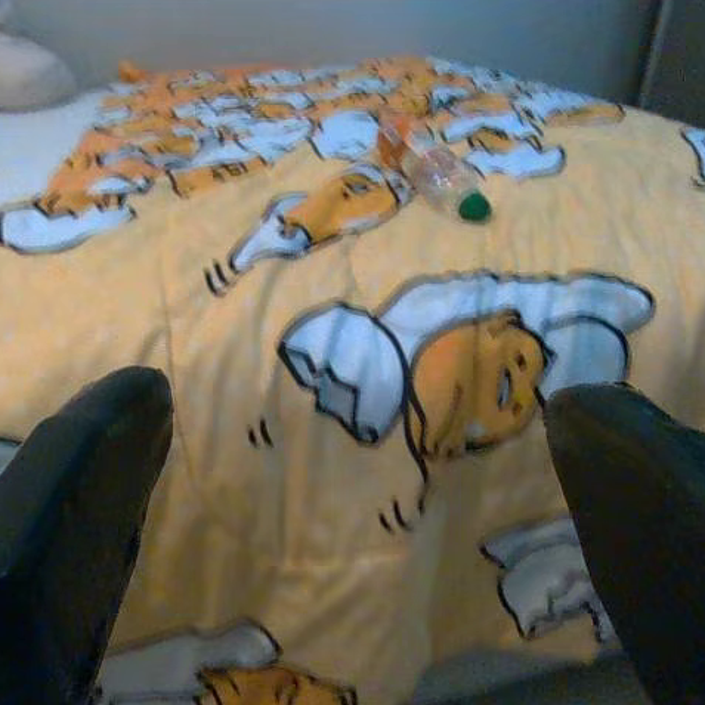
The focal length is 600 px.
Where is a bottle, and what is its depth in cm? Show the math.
Location: (441, 176)
Edges: (416, 190), (448, 149)
Span in the image = √((448 - 416)² + (190 - 149)²) = 52 px
True span ≈ 5.5 cm
Distance from the camera = focal length · true span / span in the image = 600 · 5.5 / 52 = 63.5 cm
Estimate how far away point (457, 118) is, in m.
0.832
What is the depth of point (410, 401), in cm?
45.3
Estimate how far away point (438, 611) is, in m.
0.549
